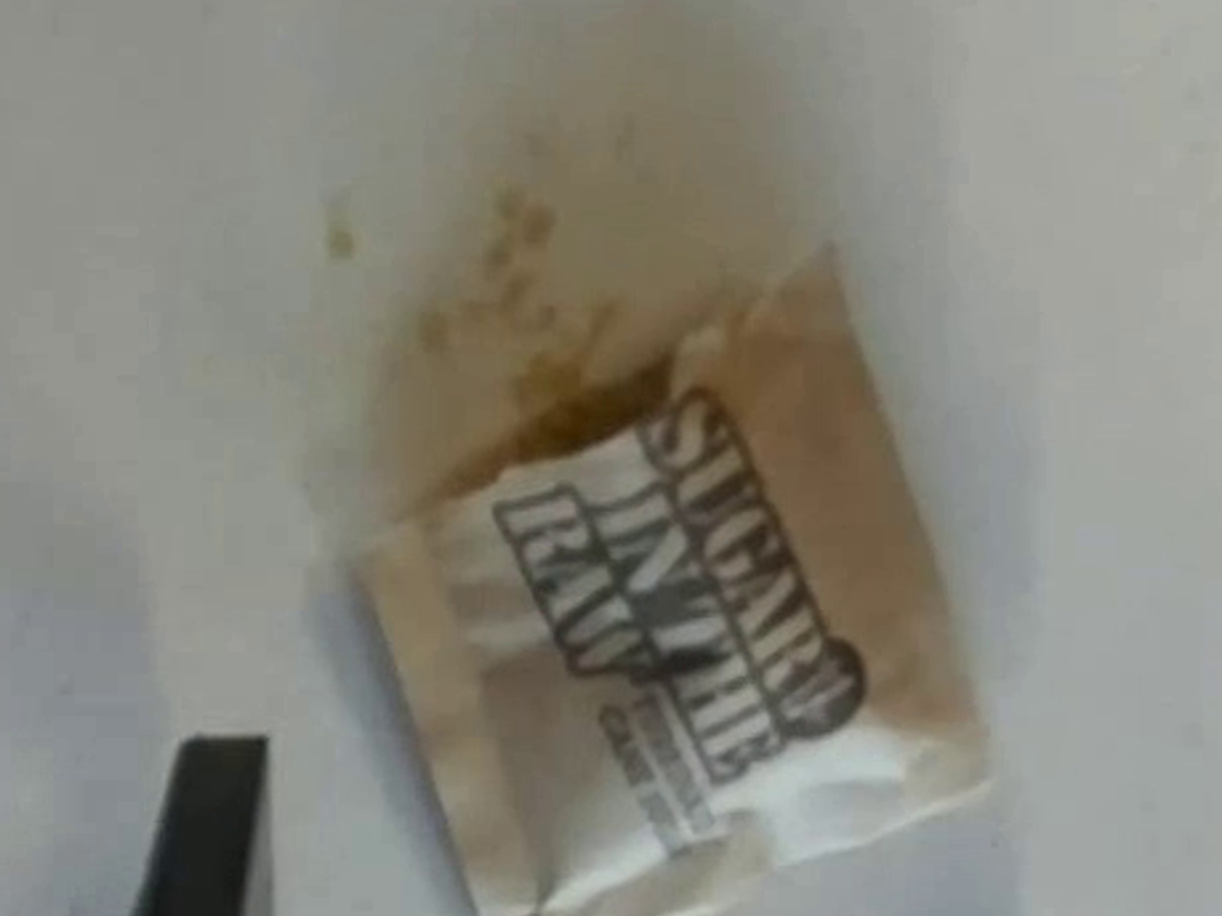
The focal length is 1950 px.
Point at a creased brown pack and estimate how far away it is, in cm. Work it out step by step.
Location: (661, 608)
Endpoints: (412, 707), (922, 530)
Apparent size = √((922 - 412)² + (707 - 530)²) = 540 px
Real size ≈ 4.6 cm
Distance from the camera = focal length · real size / apparent size = 1950 · 4.6 / 540 = 16.6 cm
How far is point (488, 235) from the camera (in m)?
0.17
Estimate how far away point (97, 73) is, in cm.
15.8
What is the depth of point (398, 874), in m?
0.18
